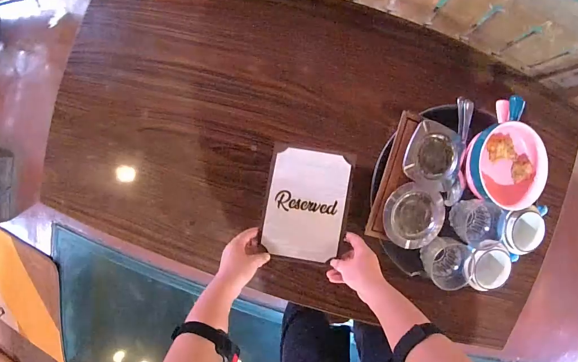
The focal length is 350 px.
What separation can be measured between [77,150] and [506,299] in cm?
99.0

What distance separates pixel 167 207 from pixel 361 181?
384 millimetres

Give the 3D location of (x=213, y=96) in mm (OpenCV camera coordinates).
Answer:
(-149, -164, 648)

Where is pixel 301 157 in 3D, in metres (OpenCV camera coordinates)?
(0.020, -0.040, 0.584)

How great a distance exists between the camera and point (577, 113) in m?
0.575

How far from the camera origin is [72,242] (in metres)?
1.146

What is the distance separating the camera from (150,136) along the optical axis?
2.160 ft

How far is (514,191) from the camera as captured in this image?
53.6cm

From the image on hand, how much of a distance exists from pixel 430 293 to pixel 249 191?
0.405 metres

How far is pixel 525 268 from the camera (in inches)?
23.39

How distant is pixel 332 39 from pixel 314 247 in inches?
15.14

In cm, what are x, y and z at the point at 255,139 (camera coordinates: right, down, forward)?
(-6.4, -7.8, 64.5)

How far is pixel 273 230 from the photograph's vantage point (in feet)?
1.894

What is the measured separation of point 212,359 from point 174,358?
0.166 feet

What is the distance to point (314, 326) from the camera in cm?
89.1

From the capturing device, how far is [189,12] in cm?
63.9

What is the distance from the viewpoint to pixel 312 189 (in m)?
0.581

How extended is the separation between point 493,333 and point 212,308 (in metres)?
0.594
